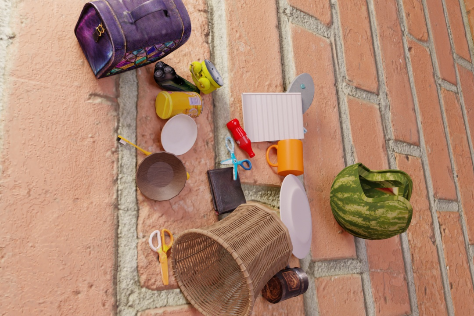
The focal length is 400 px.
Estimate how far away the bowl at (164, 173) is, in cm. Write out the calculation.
Edges: (135, 176), (187, 176)
True size parallel to the image plane ≈ 11.9 cm
Apparent size = 187 - 135 = 52 px
Distance = focal length · true size / apparent size = 400 · 11.9 / 52 = 91.5 cm
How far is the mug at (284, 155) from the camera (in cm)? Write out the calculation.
Edges: (265, 157), (303, 157)
True size parallel to the image plane ≈ 11.2 cm
Apparent size = 303 - 265 = 38 px
Distance = focal length · true size / apparent size = 400 · 11.2 / 38 = 117.9 cm
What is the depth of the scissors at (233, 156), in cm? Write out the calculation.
Edges: (225, 138), (249, 170)
True size parallel to the image plane ≈ 11.0 cm
Apparent size = √((249 - 225)² + (170 - 138)²) = 40 px
Distance = focal length · true size / apparent size = 400 · 11.0 / 40 = 110.0 cm
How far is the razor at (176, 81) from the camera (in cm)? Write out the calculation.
Edges: (158, 61), (198, 93)
True size parallel to the image plane ≈ 13.0 cm
Apparent size = √((198 - 158)² + (93 - 61)²) = 51 px
Distance = focal length · true size / apparent size = 400 · 13.0 / 51 = 102.0 cm
